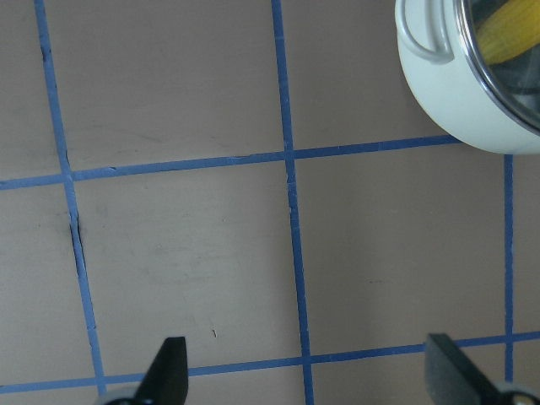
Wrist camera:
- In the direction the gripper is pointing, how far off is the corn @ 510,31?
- It's 18.8 cm.
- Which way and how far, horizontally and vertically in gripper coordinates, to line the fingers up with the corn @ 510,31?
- You'd move 19.0 cm right and 18.5 cm up.
